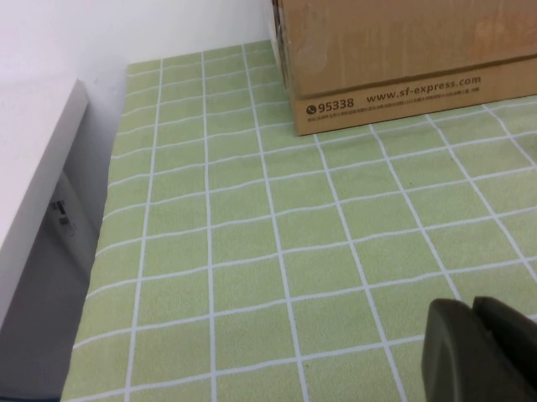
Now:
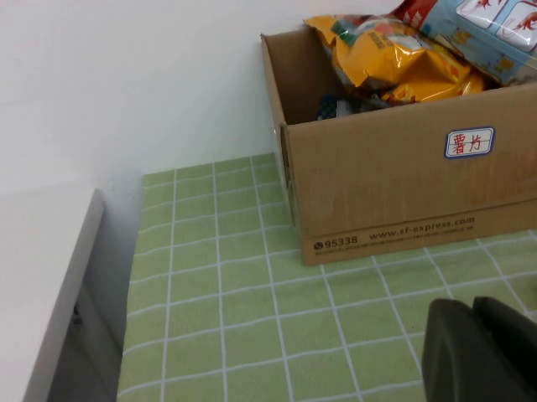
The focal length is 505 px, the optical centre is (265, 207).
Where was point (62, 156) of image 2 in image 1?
[40, 40]
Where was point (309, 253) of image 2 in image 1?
[301, 118]
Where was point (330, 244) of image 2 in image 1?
[324, 108]
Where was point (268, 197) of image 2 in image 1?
[260, 79]
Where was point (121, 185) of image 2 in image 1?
[104, 76]
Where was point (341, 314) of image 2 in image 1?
[334, 175]
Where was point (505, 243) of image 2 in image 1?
[513, 106]
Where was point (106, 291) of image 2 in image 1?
[96, 199]
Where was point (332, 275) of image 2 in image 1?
[326, 143]
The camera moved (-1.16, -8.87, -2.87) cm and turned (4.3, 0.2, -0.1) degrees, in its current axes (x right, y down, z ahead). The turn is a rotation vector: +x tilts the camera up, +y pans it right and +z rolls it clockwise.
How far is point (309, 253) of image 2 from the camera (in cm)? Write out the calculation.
Same point in image 1: (301, 118)
Lens distortion: small
Without the rotation = (301, 118) rotated by (-4.3, -0.2, 0.1) degrees = (299, 157)
Parallax in y = 157 - 253 = -96 px
Pixels from centre = 157 - 207 = -50 px
Depth = (focal length × move down - pixels from centre × move ahead) / parallax = (505 × (-8.87) - (-50) × (-2.87)) / (-96) = (-4479.35 - 143.5) / (-96) = -4622.85 / (-96) = 48.2 cm
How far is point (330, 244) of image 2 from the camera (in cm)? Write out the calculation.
Same point in image 1: (324, 108)
Lens distortion: small
Without the rotation = (324, 108) rotated by (-4.3, -0.2, 0.1) degrees = (322, 147)
Parallax in y = 147 - 244 = -97 px
Pixels from centre = 147 - 207 = -60 px
Depth = (focal length × move down - pixels from centre × move ahead) / parallax = (505 × (-8.87) - (-60) × (-2.87)) / (-97) = (-4479.35 - 172.2) / (-97) = -4651.55 / (-97) = 48.0 cm
